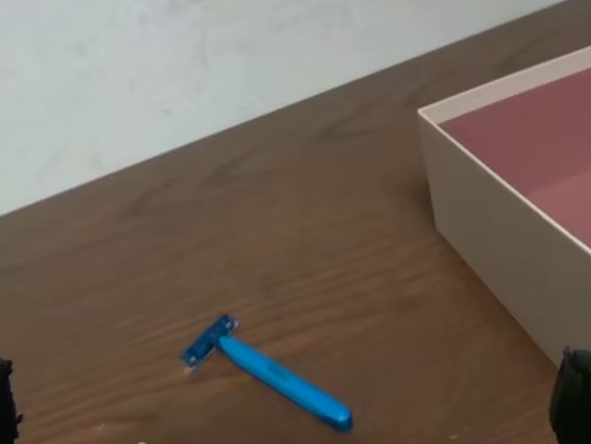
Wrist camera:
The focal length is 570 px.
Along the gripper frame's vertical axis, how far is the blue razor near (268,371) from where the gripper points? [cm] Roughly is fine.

Down 16 cm

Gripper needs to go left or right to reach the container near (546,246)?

Right

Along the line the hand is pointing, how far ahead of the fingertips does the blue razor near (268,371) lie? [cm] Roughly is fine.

~16 cm

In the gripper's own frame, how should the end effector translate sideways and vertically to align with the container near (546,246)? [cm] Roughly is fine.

Right 12 cm / down 6 cm

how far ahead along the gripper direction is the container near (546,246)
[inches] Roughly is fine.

~5 in

